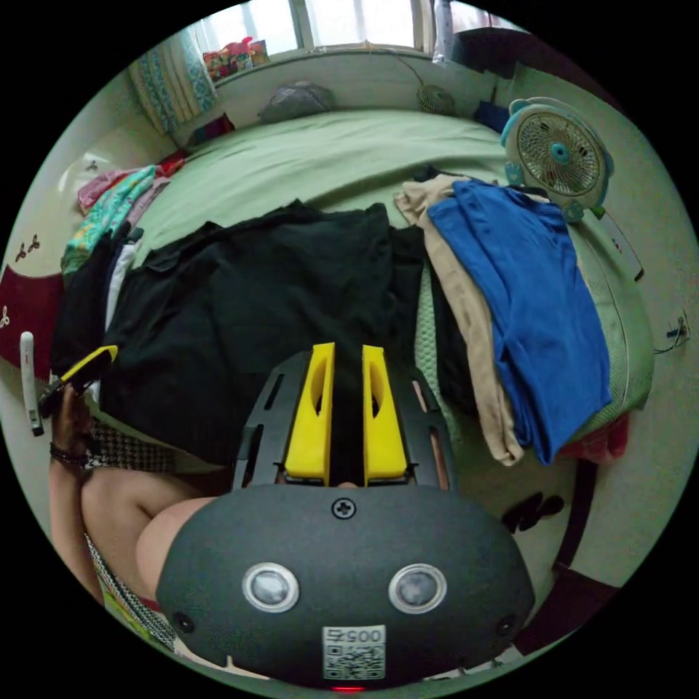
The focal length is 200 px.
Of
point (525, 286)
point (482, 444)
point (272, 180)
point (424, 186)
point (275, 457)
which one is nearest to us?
point (275, 457)

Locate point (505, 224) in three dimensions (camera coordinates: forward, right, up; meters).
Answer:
(0.167, 0.181, 0.152)

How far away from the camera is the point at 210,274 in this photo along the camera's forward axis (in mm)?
242

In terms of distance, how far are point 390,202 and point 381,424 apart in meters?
0.314

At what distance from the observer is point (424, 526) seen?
0.131ft

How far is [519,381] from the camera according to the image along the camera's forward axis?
0.417 feet

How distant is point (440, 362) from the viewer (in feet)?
0.591

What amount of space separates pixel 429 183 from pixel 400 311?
20.7cm

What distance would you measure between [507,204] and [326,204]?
259 mm

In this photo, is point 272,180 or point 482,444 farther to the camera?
point 272,180

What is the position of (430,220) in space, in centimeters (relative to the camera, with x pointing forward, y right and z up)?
(20.5, 9.7, 16.3)

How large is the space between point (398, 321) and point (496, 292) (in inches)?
3.89

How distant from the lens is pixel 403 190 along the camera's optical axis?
23.9 cm

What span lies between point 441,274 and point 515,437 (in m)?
0.169

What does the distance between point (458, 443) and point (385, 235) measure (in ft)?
0.801

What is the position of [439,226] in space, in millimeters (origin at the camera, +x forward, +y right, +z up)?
(194, 102, 148)

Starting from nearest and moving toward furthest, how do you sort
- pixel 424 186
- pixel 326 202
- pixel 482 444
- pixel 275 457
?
1. pixel 275 457
2. pixel 482 444
3. pixel 424 186
4. pixel 326 202

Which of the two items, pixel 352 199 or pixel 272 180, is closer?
pixel 352 199

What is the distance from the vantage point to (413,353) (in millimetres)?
190

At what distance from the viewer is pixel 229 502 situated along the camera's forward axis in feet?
0.141

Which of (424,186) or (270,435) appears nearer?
(270,435)

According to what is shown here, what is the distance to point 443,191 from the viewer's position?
0.196 m

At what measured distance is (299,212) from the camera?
0.804 feet
